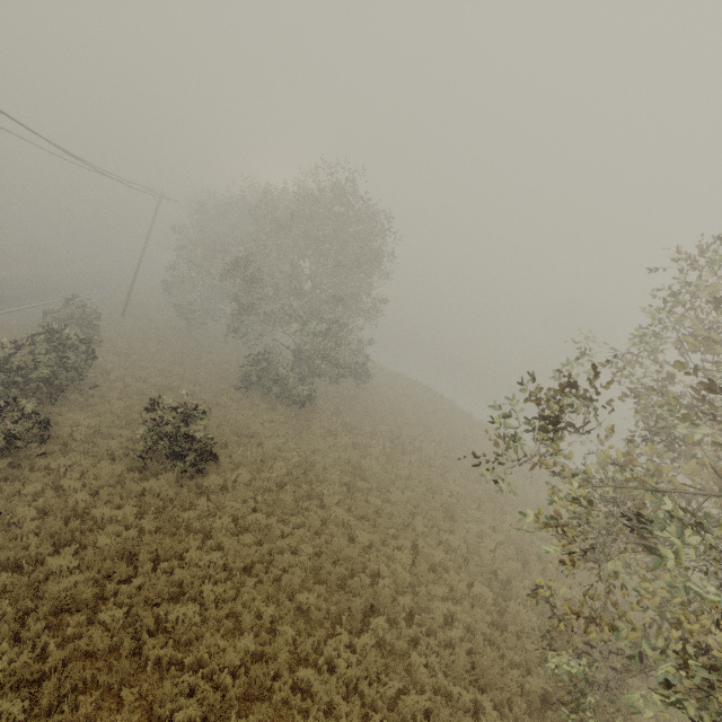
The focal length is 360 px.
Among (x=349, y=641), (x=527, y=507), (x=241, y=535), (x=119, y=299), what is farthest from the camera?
(x=119, y=299)

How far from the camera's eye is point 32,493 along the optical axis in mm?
10578

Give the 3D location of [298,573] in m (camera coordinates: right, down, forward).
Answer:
(-1.81, 6.16, 10.46)

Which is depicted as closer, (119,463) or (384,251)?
(119,463)

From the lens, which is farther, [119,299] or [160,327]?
[119,299]

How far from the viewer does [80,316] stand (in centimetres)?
2380

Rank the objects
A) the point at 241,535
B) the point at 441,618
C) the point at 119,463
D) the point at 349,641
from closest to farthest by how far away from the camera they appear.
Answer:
the point at 349,641 < the point at 441,618 < the point at 241,535 < the point at 119,463

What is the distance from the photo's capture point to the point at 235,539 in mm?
10797

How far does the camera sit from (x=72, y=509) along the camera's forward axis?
10.5 metres

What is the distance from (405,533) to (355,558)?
3137mm

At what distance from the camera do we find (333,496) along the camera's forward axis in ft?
48.5

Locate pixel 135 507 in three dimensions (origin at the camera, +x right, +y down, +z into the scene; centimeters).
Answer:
(-716, 465, 1149)

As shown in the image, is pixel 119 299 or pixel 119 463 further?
pixel 119 299

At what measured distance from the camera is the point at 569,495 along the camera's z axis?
5.39 m

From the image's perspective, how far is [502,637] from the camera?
10.0 m

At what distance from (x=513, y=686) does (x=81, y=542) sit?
37.8ft

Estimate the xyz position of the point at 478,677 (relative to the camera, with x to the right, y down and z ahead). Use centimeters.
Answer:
(292, 784, 895)

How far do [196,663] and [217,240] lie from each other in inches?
1242
